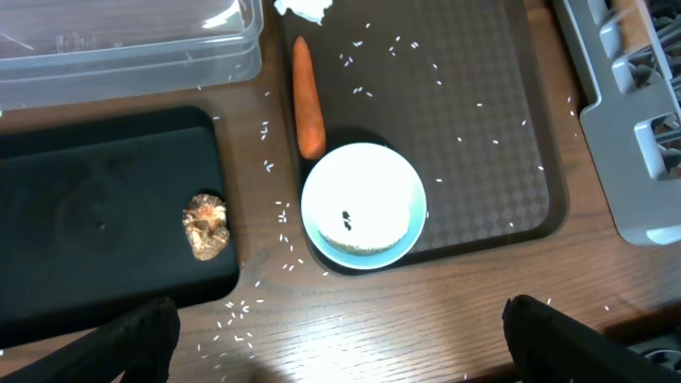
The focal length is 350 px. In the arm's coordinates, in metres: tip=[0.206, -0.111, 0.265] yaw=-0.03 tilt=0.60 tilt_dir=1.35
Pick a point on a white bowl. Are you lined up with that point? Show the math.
White bowl: pixel (363, 176)
Going straight down, the gripper lands at: (308, 258)
Offset right in the picture ≈ 0.053 m
Offset up in the picture ≈ 0.085 m
Picture right, in the arm's axes = (cos(yaw), sin(yaw)) = (cos(-0.03), sin(-0.03)) = (1.000, -0.030)
Picture up, in the arm's axes = (-sin(yaw), cos(yaw)) = (0.030, 1.000)
Move = offset right * picture right + offset up * picture up = 0.053 * (1.000, -0.030) + 0.085 * (0.030, 1.000) = (0.056, 0.083) m
Goal = tip + move = (0.206, -0.111) + (0.056, 0.083) = (0.262, -0.028) m
Distance to move = sqrt(0.056^2 + 0.083^2) = 0.100 m
Lined up (within 0.02 m)? 0.100 >= 0.02, so no
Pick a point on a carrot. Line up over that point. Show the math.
Carrot: pixel (305, 100)
Going straight down, the gripper lands at: (308, 258)
Offset right in the picture ≈ -0.007 m
Offset up in the picture ≈ 0.162 m
Picture right, in the arm's axes = (cos(yaw), sin(yaw)) = (cos(-0.03), sin(-0.03)) = (1.000, -0.030)
Picture up, in the arm's axes = (-sin(yaw), cos(yaw)) = (0.030, 1.000)
Move = offset right * picture right + offset up * picture up = -0.007 * (1.000, -0.030) + 0.162 * (0.030, 1.000) = (-0.002, 0.162) m
Goal = tip + move = (0.206, -0.111) + (-0.002, 0.162) = (0.204, 0.051) m
Distance to move = sqrt((-0.002)^2 + 0.162^2) = 0.162 m
Lined up to begin with (within 0.02 m)? 0.162 >= 0.02, so no
